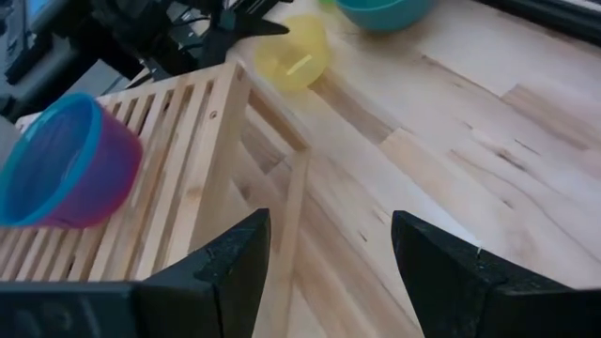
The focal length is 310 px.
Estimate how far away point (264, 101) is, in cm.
32.4
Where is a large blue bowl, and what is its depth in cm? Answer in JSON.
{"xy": [380, 15], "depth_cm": 38.5}
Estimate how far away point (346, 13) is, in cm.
41.4
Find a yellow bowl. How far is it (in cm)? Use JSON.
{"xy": [293, 54], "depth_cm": 50.5}
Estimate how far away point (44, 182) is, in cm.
26.9
